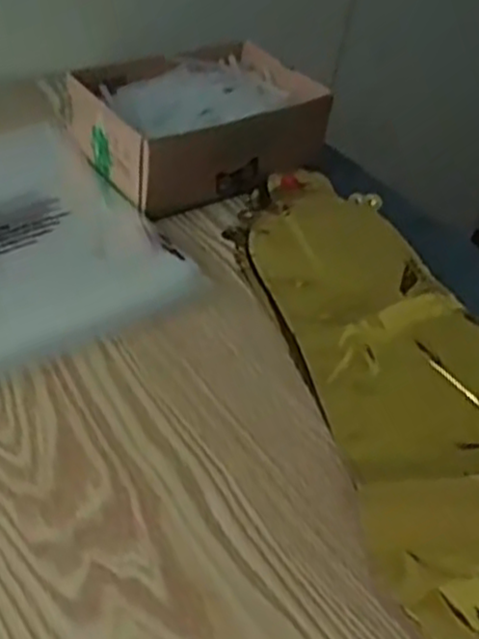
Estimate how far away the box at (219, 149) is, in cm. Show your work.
Edge pixels: (76, 142), (332, 95)
True span ≈ 21.7 cm
Span in the image = √((332 − 76)² + (142 − 95)²) = 260 px
Focal length ≈ 760 px
Depth = focal length × true span / span in the image = 760 × 21.7 / 260 = 63.4 cm
